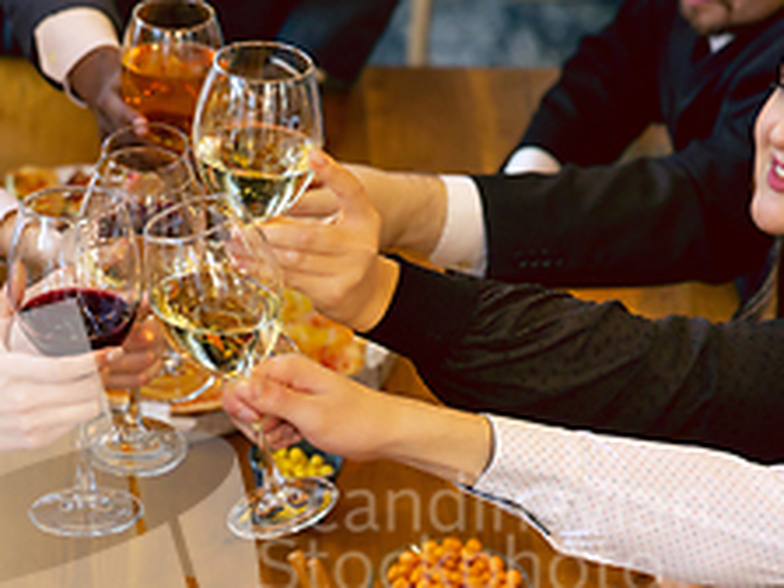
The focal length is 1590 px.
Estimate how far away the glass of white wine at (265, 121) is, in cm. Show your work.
Endpoints: (257, 41), (257, 224)
True span ≈ 15.8 cm
Apparent span = 224 - 41 = 183 px
Depth = focal length · true span / apparent span = 1590 · 15.8 / 183 = 137.3 cm
